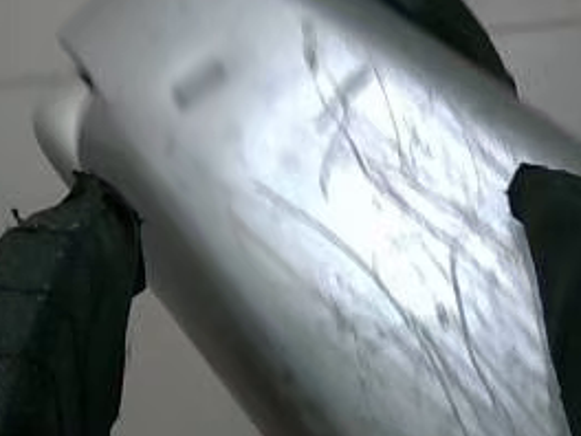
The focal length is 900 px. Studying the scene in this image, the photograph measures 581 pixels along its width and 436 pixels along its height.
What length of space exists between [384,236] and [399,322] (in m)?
0.011

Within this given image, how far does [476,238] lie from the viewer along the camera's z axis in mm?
110

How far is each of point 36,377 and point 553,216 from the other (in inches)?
2.39

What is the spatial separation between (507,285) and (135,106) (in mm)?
62

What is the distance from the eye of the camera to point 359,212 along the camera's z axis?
0.117m

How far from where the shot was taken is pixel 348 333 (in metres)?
0.113

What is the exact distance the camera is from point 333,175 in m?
0.120

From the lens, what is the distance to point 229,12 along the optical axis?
0.139 metres

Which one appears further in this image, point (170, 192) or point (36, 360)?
point (170, 192)

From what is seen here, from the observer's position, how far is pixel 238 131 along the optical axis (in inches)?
5.00

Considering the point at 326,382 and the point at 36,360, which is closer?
the point at 36,360

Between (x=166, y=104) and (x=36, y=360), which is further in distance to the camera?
(x=166, y=104)

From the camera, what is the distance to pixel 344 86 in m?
0.127

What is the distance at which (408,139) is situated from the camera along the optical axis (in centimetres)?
12.1

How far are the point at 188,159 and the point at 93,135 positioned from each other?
22mm

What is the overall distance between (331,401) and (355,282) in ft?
0.050

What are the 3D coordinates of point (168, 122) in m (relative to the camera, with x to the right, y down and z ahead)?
(-0.018, -0.014, 0.132)

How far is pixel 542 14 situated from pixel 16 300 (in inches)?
15.53

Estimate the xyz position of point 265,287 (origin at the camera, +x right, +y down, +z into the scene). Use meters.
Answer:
(-0.003, 0.009, 0.122)

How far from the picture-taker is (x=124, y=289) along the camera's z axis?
11.8 cm

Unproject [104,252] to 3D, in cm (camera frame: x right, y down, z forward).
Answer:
(-2.2, 0.4, 10.9)
